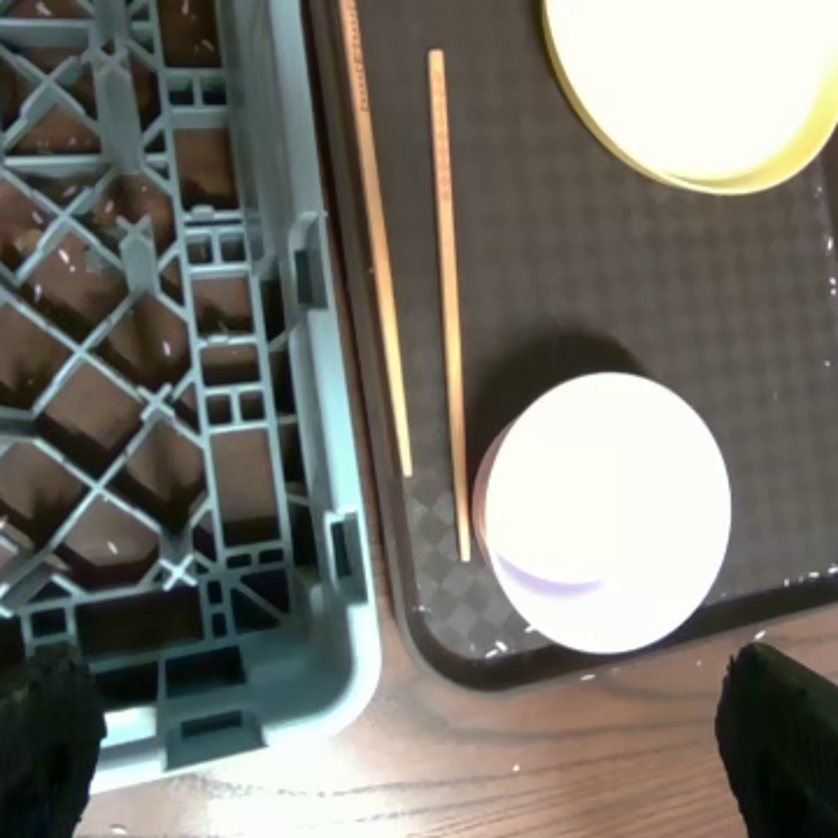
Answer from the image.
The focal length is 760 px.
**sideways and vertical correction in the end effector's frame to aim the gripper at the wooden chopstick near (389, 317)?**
You'd move 0.004m left and 0.037m down.

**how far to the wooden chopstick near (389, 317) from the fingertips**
Something like 0.260m.

